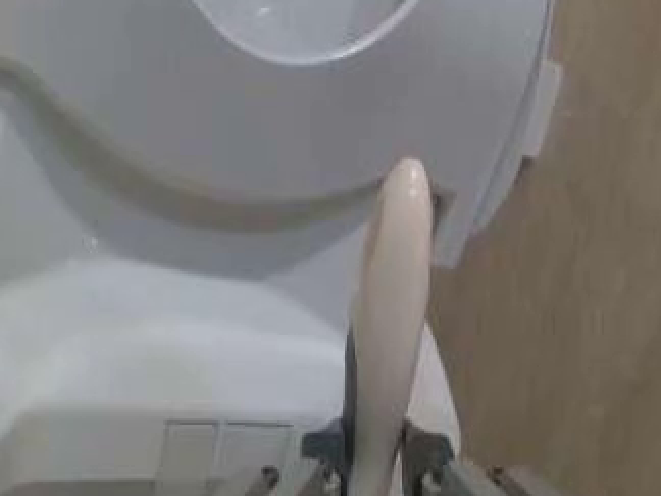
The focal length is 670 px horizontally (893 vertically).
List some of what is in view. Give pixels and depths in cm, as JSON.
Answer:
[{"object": "toilet brush handle", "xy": [394, 296], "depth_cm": 16.9}]

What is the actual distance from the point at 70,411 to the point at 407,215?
23.0 centimetres

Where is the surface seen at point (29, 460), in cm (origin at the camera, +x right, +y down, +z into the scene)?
(-14.6, 7.7, 32.1)

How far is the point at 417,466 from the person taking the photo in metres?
0.17

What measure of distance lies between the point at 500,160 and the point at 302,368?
158mm

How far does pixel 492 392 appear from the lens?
78.2 cm

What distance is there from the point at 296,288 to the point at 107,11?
0.574 ft

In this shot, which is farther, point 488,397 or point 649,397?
point 488,397

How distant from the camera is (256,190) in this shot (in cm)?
38.8

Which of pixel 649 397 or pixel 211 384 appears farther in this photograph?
pixel 649 397

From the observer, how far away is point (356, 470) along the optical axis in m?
0.18

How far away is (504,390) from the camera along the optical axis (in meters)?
0.77

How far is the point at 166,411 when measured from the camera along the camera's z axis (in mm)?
359

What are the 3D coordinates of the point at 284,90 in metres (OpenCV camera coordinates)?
(-0.025, -0.062, 0.349)

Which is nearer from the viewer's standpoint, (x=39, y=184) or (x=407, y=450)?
(x=407, y=450)

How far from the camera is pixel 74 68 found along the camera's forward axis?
31.5 cm

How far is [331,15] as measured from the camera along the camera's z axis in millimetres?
380

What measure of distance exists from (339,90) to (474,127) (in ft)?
0.30
